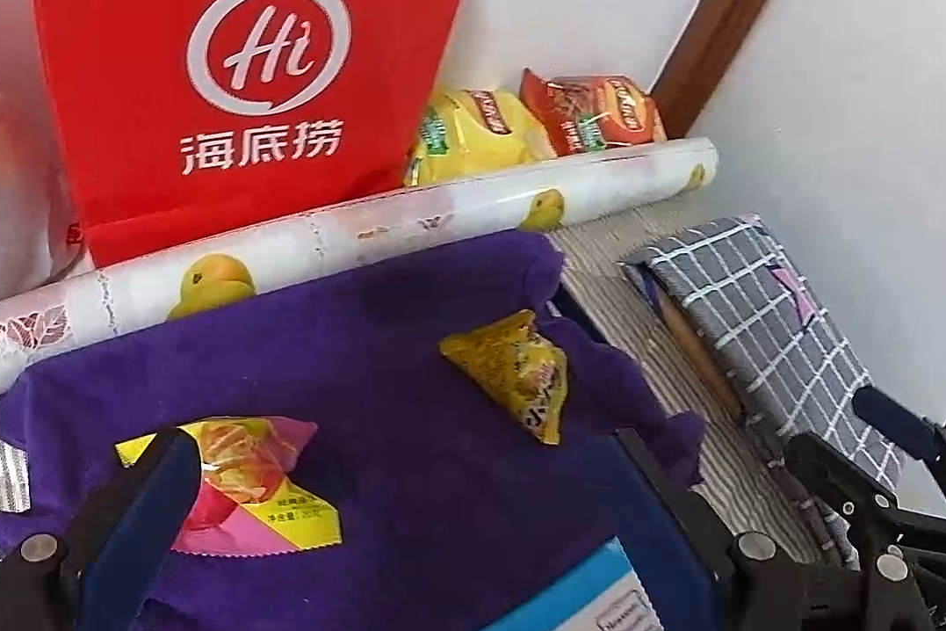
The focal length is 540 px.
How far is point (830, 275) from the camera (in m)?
0.519
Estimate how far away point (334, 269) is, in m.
0.317
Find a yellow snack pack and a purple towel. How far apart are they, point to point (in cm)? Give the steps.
Yellow snack pack: at (503, 357), depth ≈ 30.1 cm
Purple towel: at (459, 515), depth ≈ 27.2 cm
Difference in the image plane ≈ 8.7 cm
Depth difference = 30.1 - 27.2 = 2.9 cm
Straight-line distance = √(difference in the image plane² + depth difference²) = √(8.7² + 2.9²) = 9.2 cm
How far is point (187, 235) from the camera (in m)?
0.318
